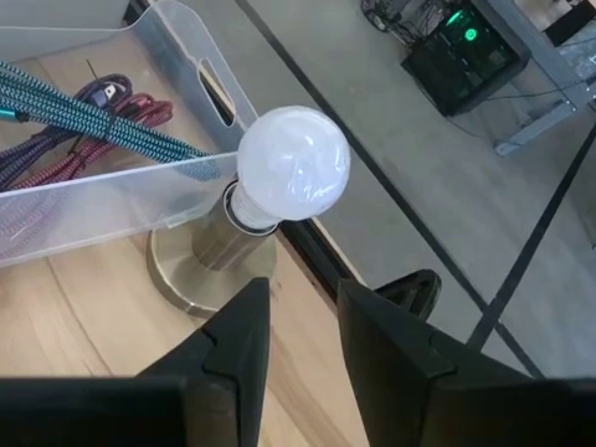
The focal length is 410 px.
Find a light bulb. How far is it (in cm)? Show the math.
Pixel: (291, 162)
Endpoints: (254, 122), (334, 202)
Size in pixels = √((334 − 254)² + (202 − 122)²) = 113 px
Real size ≈ 5.7 cm
Distance from the camera = focal length × real size / size in pixels = 410 × 5.7 / 113 = 20.7 cm
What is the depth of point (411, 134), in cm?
224.1
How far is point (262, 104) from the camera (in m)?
1.78
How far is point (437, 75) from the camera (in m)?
2.53
